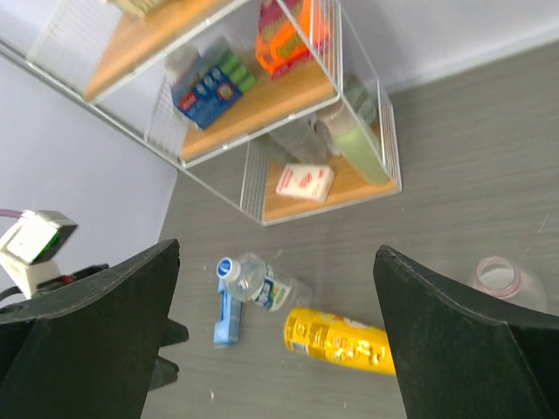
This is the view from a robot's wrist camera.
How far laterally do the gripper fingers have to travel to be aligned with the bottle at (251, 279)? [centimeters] Left 4.0 cm
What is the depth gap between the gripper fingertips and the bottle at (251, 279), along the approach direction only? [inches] 6.0 in
